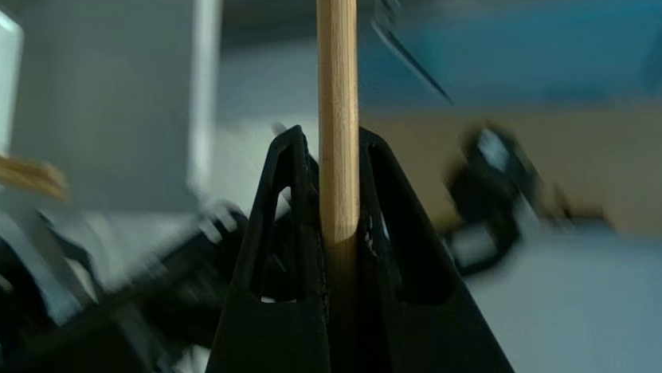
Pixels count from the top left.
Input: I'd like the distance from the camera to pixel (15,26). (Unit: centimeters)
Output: 48.7 cm.
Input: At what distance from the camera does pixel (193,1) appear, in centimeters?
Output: 40.4 cm.
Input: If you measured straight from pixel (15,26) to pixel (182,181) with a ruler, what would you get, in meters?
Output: 0.268 m.
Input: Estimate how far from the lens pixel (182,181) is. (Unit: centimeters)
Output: 40.3 cm.
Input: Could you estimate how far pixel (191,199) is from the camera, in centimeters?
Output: 40.3 cm.
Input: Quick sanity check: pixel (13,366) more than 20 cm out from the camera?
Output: Yes.
